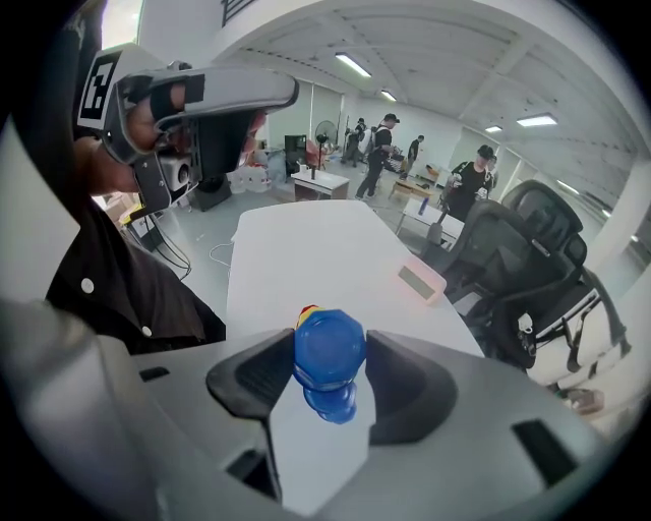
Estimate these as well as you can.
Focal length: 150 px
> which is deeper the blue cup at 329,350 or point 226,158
point 226,158
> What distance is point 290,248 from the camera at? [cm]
47.4
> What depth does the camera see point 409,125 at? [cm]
386.0
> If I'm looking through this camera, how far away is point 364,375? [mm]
252
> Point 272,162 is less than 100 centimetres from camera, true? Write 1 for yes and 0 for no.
0
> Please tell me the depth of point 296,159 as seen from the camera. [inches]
131.4
